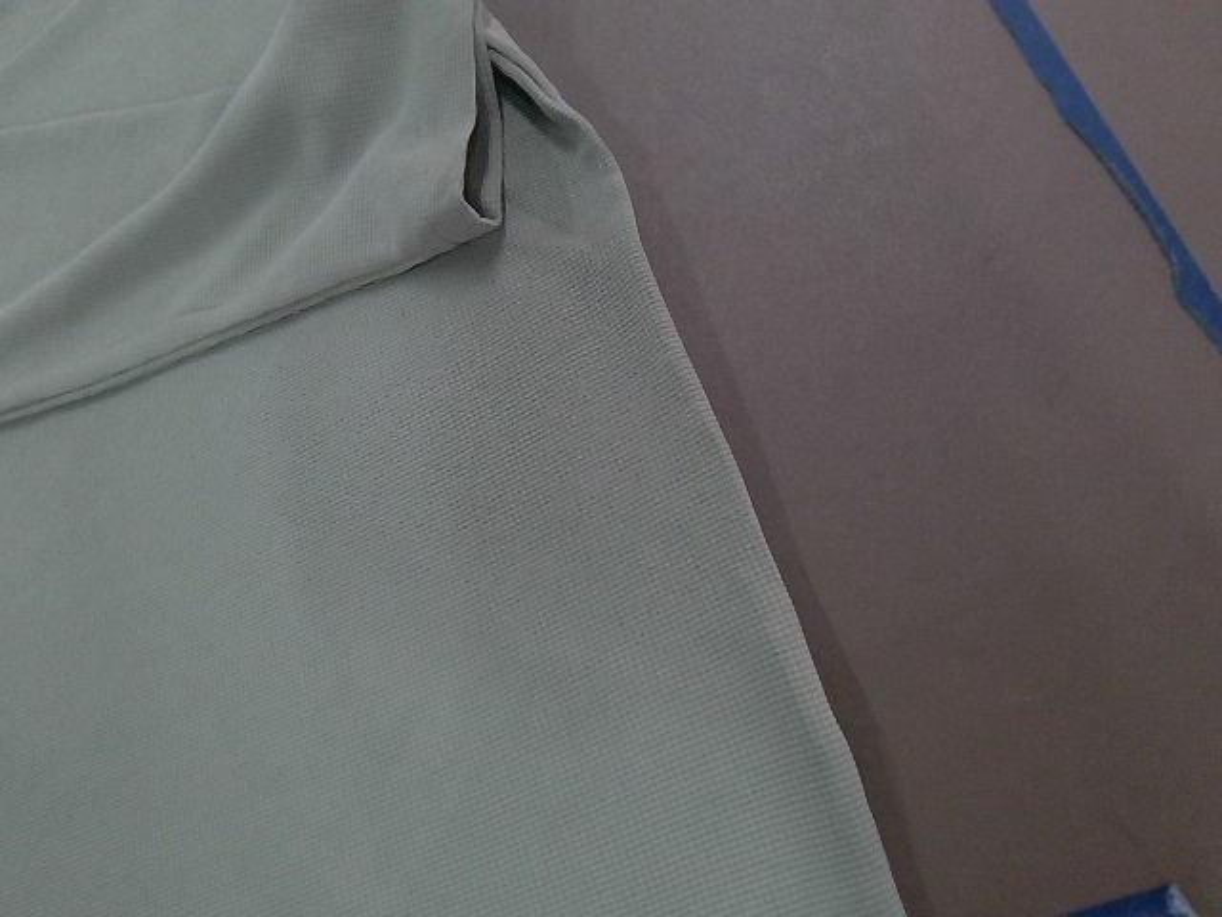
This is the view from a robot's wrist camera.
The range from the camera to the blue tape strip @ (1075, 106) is 26.9 centimetres.
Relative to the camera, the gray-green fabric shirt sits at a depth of 30.3 centimetres.
